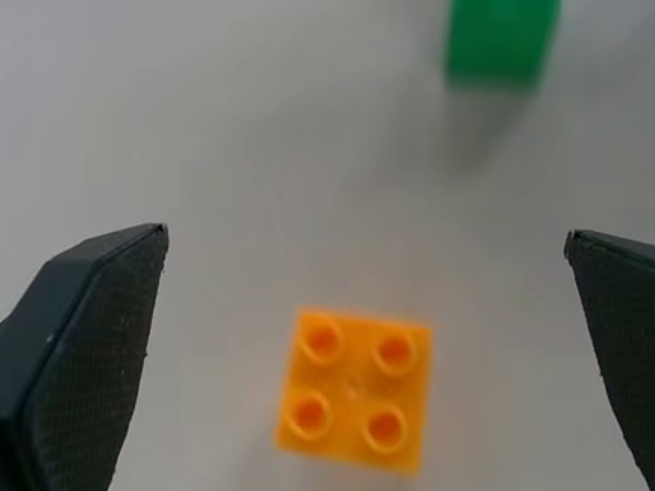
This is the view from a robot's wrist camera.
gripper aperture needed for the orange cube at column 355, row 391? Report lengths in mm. Something like 33 mm.
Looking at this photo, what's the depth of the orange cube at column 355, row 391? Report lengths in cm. Around 13.6 cm.
